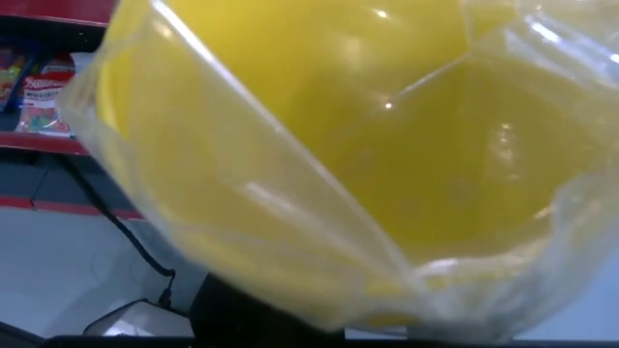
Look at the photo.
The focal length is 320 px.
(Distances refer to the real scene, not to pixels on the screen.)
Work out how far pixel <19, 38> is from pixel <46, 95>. ~23 centimeters
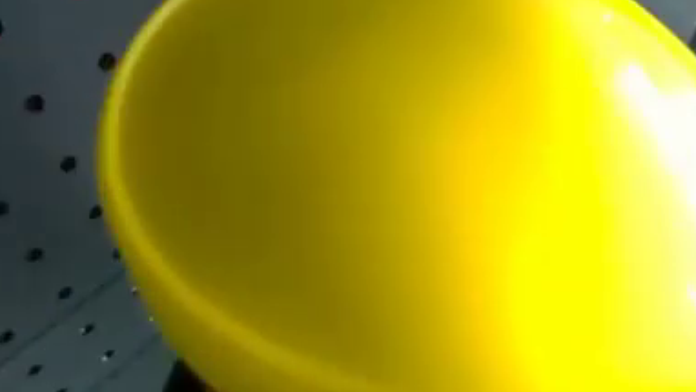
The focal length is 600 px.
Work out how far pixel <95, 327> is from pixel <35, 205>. ~7 centimeters
